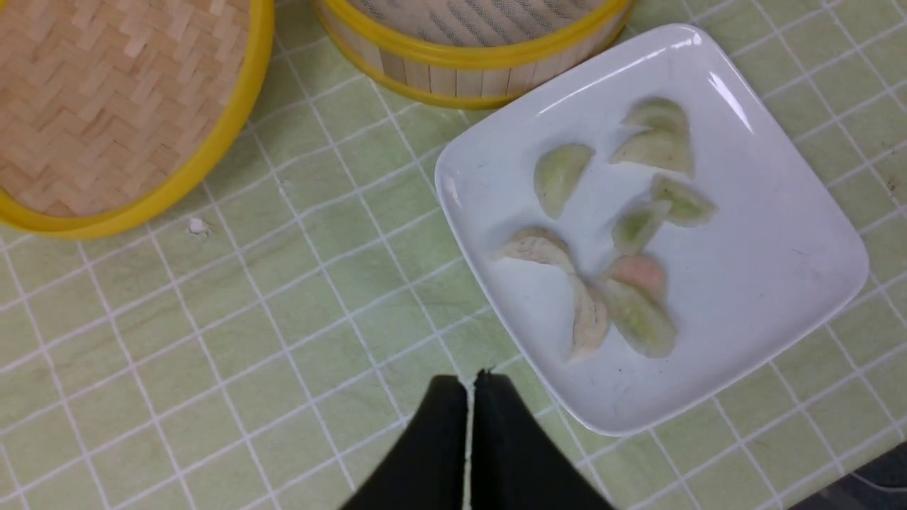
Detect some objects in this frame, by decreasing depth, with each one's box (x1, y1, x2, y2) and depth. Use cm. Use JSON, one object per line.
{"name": "bamboo steamer basket", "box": [0, 0, 274, 239], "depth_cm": 45.7}
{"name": "white square plate", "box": [436, 25, 868, 435], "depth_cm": 44.6}
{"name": "white dumpling", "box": [650, 175, 717, 227], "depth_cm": 44.4}
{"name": "white dumpling", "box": [534, 144, 595, 220], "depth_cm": 44.4}
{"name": "white dumpling", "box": [612, 200, 672, 256], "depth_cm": 43.6}
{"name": "white dumpling", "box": [568, 275, 610, 361], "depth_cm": 42.9}
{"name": "white dumpling", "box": [496, 227, 575, 274], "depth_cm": 42.8}
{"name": "white dumpling", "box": [603, 280, 677, 358], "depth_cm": 41.4}
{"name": "bamboo steamer basket", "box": [313, 0, 635, 109], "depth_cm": 40.8}

